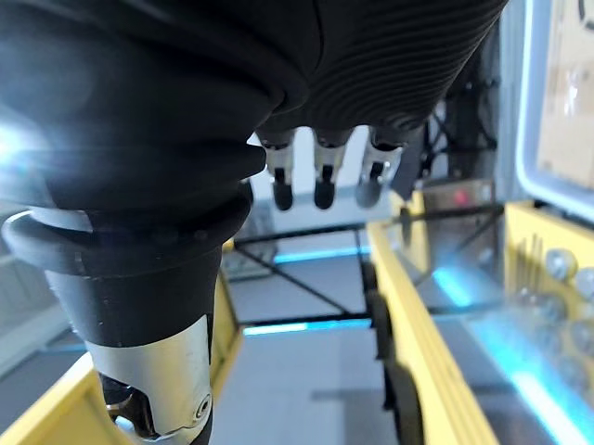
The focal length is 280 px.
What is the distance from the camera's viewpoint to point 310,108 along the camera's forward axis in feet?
0.264

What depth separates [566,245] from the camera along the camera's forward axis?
0.701 m

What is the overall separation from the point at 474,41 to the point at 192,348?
0.346ft

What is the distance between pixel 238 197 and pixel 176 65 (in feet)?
0.127

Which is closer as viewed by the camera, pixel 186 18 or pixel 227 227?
pixel 186 18

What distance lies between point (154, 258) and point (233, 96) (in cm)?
3.7

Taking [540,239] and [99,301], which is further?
[540,239]

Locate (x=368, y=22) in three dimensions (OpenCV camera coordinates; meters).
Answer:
(0.013, -0.037, 0.048)

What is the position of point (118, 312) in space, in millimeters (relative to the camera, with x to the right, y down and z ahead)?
(-42, 19, 69)

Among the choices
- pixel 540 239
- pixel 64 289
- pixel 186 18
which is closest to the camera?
pixel 186 18

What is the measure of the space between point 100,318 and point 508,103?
4.872 ft

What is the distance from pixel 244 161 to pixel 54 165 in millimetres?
33

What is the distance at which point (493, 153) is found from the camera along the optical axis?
1.249 m

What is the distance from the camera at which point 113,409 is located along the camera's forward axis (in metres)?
0.080

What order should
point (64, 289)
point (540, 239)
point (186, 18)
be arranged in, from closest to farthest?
1. point (186, 18)
2. point (64, 289)
3. point (540, 239)

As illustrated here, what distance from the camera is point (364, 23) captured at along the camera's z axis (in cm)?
4.9

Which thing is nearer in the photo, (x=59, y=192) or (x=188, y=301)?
(x=59, y=192)

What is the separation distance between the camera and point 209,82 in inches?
1.81

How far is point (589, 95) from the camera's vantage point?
0.278 metres

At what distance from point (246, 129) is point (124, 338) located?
0.061 meters

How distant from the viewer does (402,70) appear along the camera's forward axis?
0.059 meters

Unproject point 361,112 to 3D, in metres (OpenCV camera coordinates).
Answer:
(0.020, -0.035, 0.079)

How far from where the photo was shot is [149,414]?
85mm
